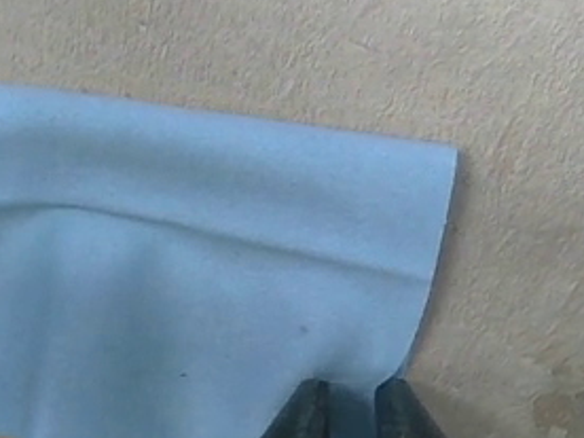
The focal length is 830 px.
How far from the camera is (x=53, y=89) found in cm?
14.8

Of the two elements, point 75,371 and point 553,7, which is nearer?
point 553,7

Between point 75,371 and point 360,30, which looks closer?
point 360,30

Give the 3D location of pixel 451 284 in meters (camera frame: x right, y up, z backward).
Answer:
(0.028, -0.011, -0.142)

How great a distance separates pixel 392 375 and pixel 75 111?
71mm

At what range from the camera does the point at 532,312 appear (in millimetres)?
140

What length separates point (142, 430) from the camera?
15.9 centimetres

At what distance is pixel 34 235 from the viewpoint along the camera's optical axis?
0.496ft

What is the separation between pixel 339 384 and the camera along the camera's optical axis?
0.147 m

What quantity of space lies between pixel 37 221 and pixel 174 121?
3.1cm

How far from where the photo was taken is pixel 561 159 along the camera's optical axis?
133mm

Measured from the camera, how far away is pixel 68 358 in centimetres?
15.5

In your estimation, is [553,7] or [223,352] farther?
[223,352]

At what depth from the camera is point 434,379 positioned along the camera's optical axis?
14.6 centimetres

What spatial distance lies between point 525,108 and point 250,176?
0.151 ft

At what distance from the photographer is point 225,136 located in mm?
141

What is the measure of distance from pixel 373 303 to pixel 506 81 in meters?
0.043

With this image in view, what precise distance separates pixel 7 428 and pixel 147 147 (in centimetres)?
6.5

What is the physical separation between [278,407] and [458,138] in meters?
0.058

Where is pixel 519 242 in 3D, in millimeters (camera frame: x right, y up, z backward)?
(38, -4, -138)

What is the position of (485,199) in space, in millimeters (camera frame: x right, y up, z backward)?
(32, 3, -137)
